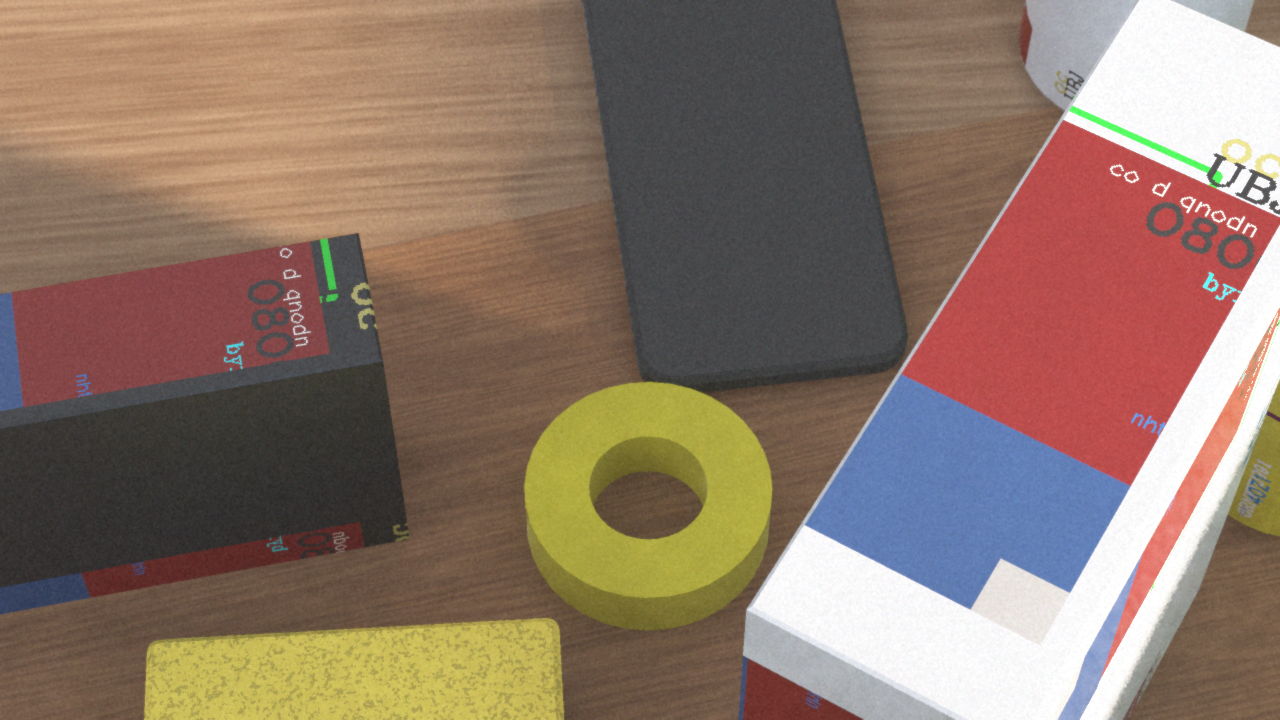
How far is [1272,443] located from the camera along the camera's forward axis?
695 millimetres

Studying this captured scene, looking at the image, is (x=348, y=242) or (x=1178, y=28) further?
(x=348, y=242)

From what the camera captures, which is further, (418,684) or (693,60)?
(693,60)

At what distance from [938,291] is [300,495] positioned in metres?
0.200

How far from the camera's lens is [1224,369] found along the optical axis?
0.506 metres

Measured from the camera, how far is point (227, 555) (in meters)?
0.720

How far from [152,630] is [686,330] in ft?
0.560

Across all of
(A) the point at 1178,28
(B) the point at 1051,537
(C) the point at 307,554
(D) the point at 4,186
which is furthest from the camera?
(D) the point at 4,186

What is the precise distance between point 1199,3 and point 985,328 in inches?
10.95

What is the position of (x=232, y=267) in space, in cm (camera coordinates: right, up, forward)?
(-10.2, 2.3, 67.1)

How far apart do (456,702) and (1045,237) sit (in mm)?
220

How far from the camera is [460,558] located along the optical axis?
0.732m

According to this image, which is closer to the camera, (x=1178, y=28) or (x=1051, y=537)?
(x=1051, y=537)

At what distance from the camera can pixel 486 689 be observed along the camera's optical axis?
0.669m

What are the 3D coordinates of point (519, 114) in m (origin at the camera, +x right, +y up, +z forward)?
(-0.037, 0.075, 0.814)

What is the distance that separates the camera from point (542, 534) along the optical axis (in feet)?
2.343

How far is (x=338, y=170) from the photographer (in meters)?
0.803

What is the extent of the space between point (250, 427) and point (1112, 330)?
0.247 meters

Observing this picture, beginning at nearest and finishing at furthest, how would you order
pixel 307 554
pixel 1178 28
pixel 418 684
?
pixel 1178 28, pixel 418 684, pixel 307 554

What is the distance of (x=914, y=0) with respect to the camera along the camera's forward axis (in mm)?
838

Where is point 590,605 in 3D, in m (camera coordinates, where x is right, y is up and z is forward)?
(-0.013, -0.066, 0.716)

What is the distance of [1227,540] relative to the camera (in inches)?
28.93

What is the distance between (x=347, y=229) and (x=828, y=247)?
142 mm
